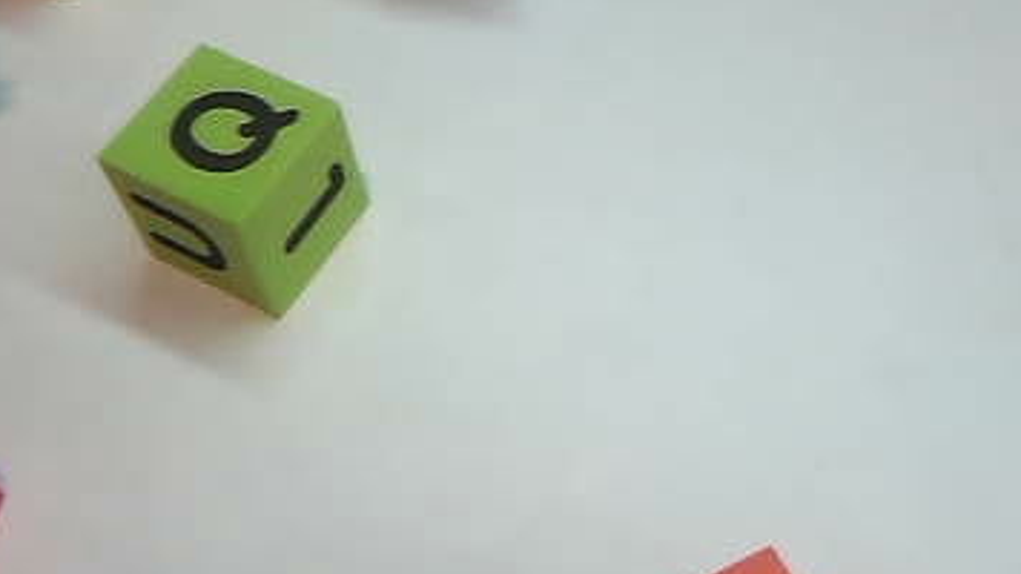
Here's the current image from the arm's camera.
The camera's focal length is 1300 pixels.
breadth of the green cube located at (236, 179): 2.8 in
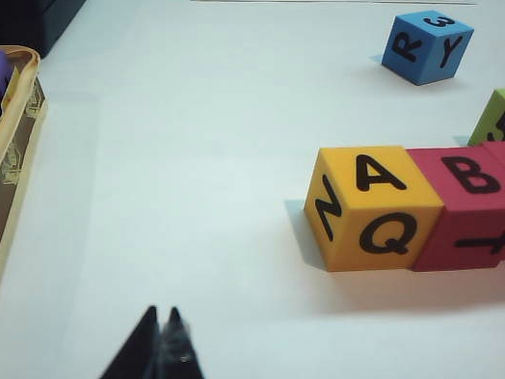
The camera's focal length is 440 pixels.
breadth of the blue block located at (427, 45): 2.8 in
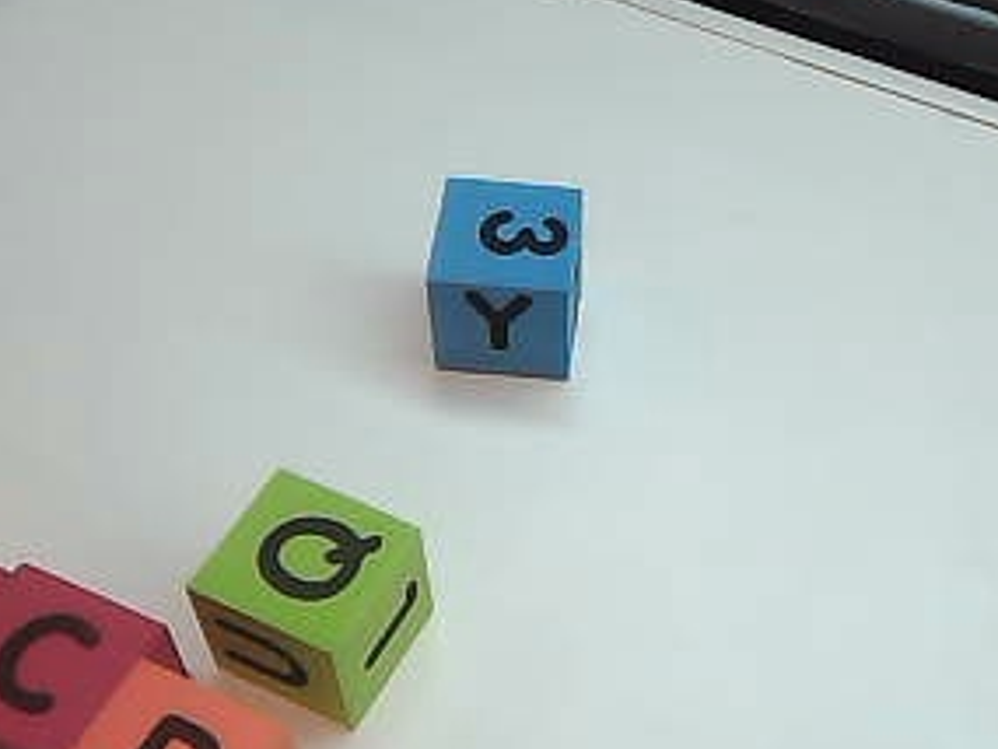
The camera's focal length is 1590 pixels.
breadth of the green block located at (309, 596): 2.7 in
